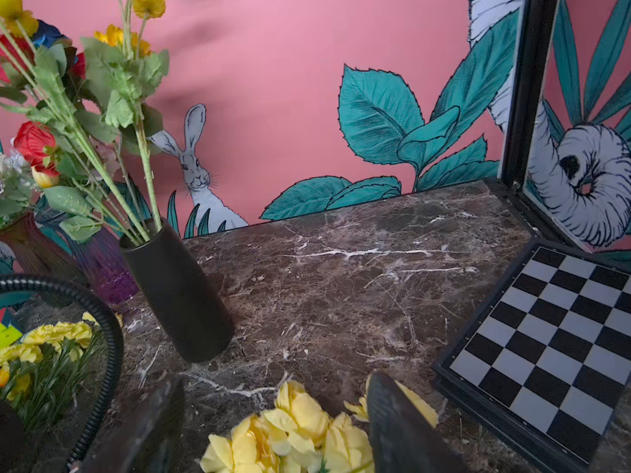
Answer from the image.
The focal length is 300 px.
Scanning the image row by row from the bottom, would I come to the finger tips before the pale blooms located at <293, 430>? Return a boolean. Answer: false
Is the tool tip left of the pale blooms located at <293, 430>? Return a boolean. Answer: true
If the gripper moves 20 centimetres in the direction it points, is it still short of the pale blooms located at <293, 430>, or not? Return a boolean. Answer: false
